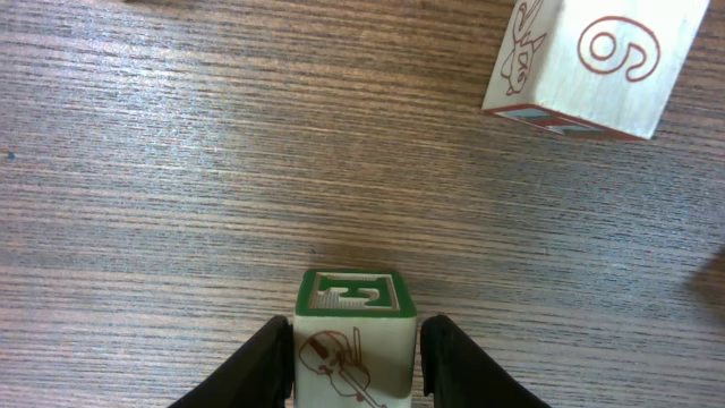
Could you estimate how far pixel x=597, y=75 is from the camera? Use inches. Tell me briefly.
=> Looking through the camera, pixel x=597, y=75 is about 3.1 in away.
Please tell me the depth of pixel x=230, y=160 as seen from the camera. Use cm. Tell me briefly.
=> Relative to the camera, pixel x=230, y=160 sits at a depth of 10.9 cm.
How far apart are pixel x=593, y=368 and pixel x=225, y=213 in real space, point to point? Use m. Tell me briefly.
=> A straight line from pixel x=593, y=368 to pixel x=225, y=213 would be 0.134 m long.
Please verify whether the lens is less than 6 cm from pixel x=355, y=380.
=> nope
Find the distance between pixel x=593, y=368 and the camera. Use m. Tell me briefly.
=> Pixel x=593, y=368 lies at roughly 0.127 m from the camera.
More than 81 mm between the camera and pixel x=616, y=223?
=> yep
